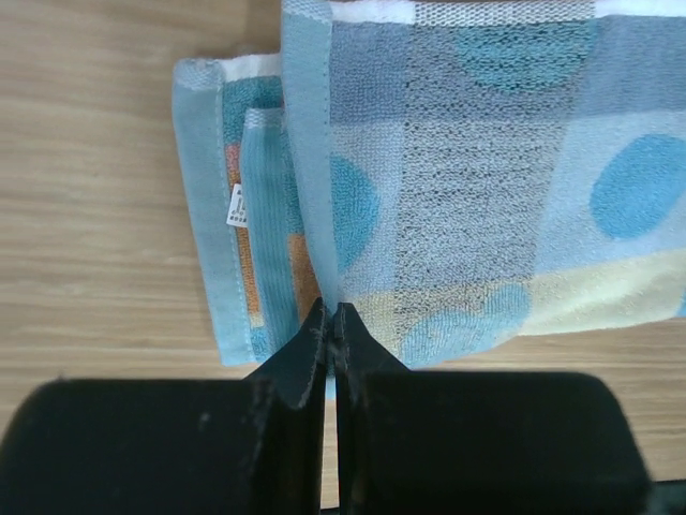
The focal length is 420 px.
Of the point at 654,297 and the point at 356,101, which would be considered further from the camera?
the point at 654,297

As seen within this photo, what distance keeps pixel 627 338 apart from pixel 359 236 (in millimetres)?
195

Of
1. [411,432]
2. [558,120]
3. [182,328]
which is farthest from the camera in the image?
[182,328]

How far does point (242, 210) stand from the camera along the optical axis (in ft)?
0.488

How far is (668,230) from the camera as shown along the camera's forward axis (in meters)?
0.185

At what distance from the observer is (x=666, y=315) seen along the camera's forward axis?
21.2cm

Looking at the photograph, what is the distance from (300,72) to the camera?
128 millimetres

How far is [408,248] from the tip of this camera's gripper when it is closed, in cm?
3.9

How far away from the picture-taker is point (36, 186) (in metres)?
0.145

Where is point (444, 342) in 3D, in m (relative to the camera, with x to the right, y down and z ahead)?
(0.044, 0.036, 0.184)

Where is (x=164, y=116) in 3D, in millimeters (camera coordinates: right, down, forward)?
(-61, -49, 142)

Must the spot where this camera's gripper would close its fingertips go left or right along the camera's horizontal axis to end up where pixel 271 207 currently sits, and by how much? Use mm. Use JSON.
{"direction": "left", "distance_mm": 22}

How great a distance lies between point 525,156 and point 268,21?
10.2cm

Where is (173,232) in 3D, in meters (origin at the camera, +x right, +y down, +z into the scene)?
(-0.066, -0.011, 0.163)

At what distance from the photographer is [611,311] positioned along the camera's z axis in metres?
0.202

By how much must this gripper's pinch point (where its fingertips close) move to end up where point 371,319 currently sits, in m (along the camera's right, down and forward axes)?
(0.015, 0.006, 0.022)

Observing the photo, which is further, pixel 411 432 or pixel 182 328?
pixel 182 328

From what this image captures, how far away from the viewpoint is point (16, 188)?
5.69 inches

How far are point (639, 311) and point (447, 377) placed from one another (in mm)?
221

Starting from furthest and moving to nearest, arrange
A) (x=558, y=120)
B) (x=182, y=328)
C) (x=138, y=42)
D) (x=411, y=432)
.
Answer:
1. (x=182, y=328)
2. (x=558, y=120)
3. (x=138, y=42)
4. (x=411, y=432)

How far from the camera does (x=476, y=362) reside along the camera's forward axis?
0.763ft

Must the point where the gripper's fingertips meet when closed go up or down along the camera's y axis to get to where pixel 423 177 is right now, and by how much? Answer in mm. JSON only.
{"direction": "up", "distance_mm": 48}

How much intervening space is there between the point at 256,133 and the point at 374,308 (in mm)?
80

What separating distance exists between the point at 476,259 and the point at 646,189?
3.09 inches

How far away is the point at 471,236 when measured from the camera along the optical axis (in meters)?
0.166

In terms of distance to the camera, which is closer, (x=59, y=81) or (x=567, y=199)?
(x=59, y=81)

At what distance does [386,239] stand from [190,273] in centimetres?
8.2
